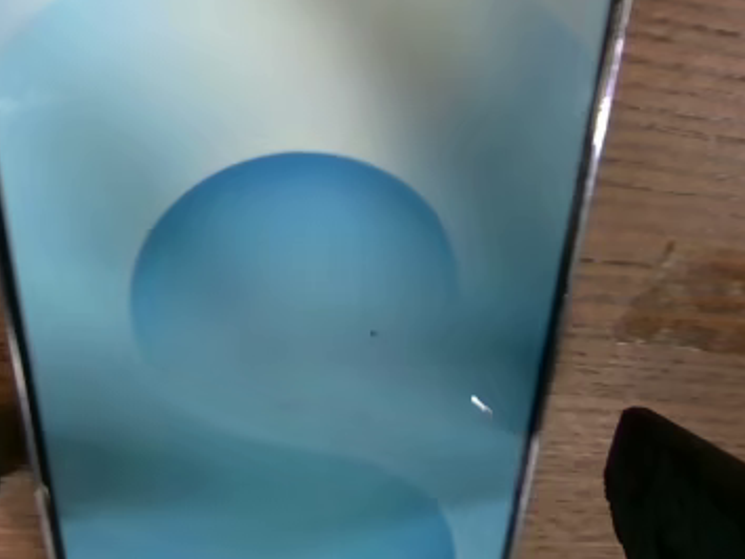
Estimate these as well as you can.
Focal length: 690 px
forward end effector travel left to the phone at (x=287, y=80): 6 mm
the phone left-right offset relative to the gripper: Left 1 mm
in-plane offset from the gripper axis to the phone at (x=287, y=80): Left 1 mm, up 50 mm
